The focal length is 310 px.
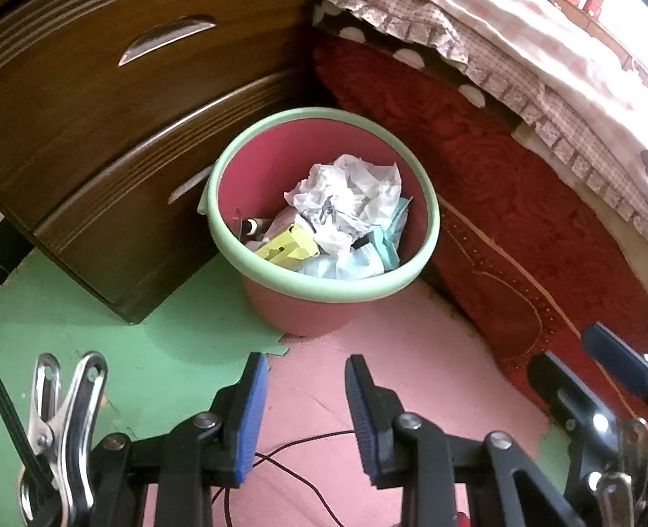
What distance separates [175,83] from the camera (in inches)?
8.92

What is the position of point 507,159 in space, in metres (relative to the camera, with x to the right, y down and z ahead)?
(0.209, -0.119, 0.288)

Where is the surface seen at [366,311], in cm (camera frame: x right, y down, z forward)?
(7.3, 8.1, 51.6)

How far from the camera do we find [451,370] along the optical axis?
0.488m

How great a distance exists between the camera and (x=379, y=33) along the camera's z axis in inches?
10.44

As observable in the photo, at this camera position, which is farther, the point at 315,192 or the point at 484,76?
the point at 315,192

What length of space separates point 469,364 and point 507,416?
0.143 m

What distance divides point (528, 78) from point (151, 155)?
385 millimetres

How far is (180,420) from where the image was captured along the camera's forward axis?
384mm

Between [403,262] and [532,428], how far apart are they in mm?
492

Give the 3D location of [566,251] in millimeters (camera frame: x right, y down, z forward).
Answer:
(305, -21, 294)

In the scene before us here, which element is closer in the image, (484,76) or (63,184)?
(63,184)

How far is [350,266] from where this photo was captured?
0.302 m

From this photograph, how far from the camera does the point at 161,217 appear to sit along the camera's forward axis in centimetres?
33.8

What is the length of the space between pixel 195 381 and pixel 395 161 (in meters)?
0.424

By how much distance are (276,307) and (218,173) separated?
167mm

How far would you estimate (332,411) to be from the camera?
43.1 cm

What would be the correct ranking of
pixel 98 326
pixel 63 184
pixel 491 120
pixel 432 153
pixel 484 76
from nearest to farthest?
pixel 63 184
pixel 484 76
pixel 491 120
pixel 432 153
pixel 98 326

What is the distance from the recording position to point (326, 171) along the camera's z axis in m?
0.352

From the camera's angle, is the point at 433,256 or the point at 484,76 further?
the point at 433,256

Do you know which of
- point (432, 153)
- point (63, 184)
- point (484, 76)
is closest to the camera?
point (63, 184)

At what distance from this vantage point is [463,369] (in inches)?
19.32

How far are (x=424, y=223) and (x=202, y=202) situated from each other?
23.6 centimetres
